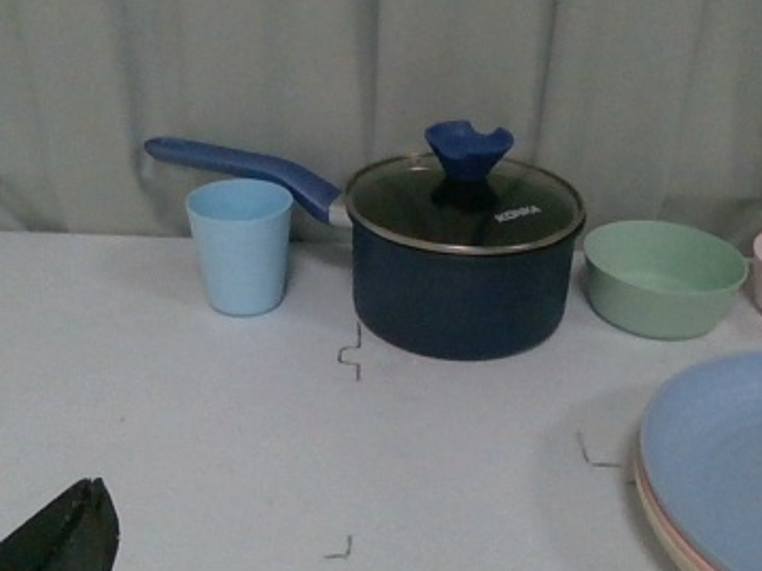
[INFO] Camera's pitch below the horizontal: 29°
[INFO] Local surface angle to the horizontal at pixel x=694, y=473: 18°
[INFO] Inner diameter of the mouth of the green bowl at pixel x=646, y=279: 4.5 inches
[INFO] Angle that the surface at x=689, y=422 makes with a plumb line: 52°
